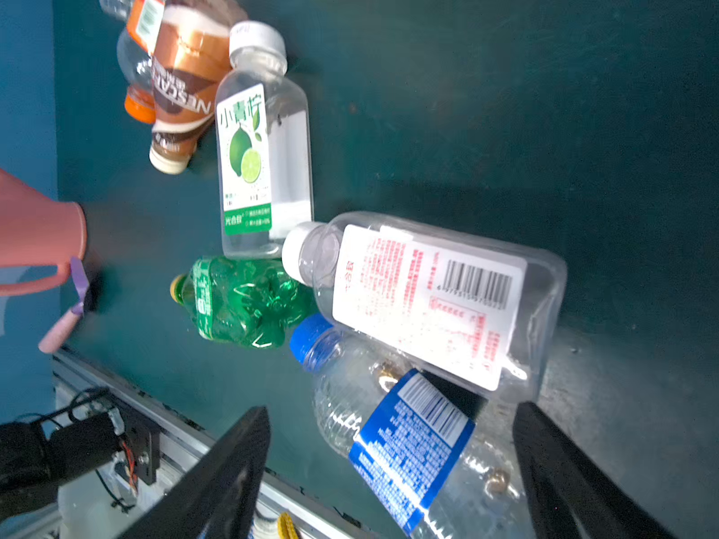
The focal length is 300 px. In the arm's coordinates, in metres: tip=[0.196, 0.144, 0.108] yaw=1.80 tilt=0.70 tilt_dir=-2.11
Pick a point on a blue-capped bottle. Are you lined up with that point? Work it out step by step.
Blue-capped bottle: at (382, 410)
Going straight down, the gripper lands at: (438, 363)
Error right in the image ≈ -0.027 m
Error up in the image ≈ -0.025 m
Image right, in the arm's axes = (cos(yaw), sin(yaw)) = (cos(1.80), sin(1.80)) = (-0.227, 0.974)
Image up, in the arm's axes = (-sin(yaw), cos(yaw)) = (-0.974, -0.227)
Move = error right × image right + error up × image up = -0.027 × (-0.227, 0.974) + (-0.025) × (-0.974, -0.227) = (0.030, -0.021) m
New position = tip + move = (0.196, 0.144) + (0.030, -0.021) = (0.226, 0.123) m
Length of the move = √(0.030² + (-0.021)²) = 0.037 m
Lined up (within 0.02 m)? 0.037 ≥ 0.02, so no
